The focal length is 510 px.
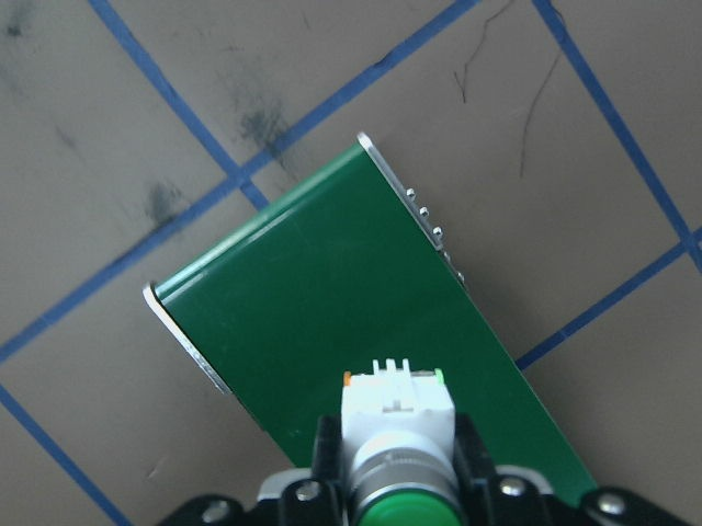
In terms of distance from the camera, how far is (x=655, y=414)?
15.97 inches

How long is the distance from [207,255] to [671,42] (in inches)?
13.90

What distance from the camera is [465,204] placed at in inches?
14.54

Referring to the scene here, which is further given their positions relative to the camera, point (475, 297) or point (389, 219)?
point (475, 297)

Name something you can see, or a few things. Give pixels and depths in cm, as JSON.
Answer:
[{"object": "button", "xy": [399, 422], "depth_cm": 14.3}]

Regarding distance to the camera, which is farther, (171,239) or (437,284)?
(171,239)

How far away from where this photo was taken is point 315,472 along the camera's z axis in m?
0.122

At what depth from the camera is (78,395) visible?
0.374m

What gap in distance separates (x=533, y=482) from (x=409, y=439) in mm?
35

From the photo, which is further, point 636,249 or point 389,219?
point 636,249

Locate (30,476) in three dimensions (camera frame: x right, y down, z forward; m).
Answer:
(-0.248, 0.164, 0.381)

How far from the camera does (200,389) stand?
0.379 m

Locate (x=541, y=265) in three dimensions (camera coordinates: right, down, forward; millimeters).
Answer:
(138, 4, 380)

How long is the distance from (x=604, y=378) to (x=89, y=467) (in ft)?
1.322

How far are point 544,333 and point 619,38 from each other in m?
0.219

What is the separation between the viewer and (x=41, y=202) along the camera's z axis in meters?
0.350

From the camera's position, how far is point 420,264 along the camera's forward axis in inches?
11.90

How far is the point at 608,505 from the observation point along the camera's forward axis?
4.10 inches
